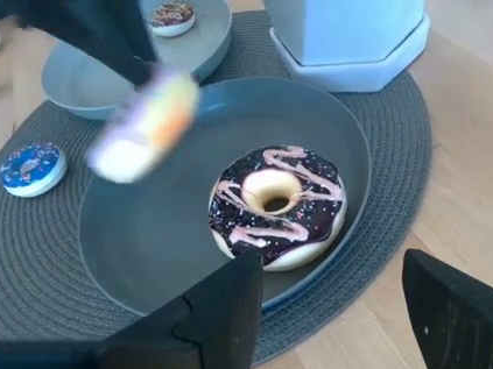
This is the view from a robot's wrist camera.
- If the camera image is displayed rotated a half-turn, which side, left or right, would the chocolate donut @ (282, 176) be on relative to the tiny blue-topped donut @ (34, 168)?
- left
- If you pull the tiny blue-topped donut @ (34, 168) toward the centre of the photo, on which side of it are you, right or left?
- right
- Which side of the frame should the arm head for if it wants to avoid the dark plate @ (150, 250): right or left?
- right
